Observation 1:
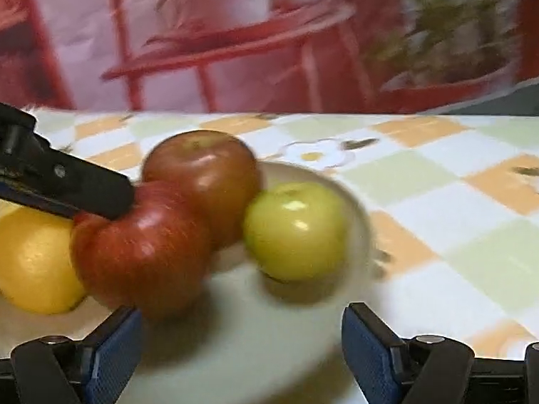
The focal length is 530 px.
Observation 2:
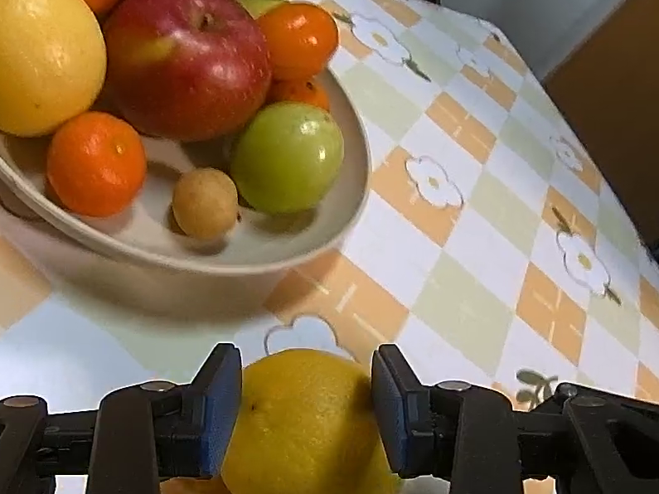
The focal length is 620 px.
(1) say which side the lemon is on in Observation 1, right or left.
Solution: Left
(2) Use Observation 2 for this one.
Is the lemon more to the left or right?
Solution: Left
